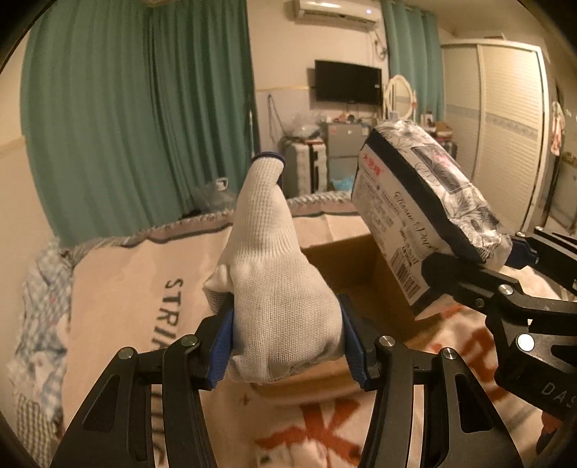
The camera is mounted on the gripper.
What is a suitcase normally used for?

Carrying belongings when travelling

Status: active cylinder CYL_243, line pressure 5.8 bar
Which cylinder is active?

CYL_243

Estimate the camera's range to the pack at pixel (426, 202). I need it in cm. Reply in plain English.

I'd estimate 9.2 centimeters.

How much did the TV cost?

The photo can't show what the TV cost.

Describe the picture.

Black grippers hold a cream knitted item and a shiny plastic package near an open box on a bed, in a room with green curtains and a TV.

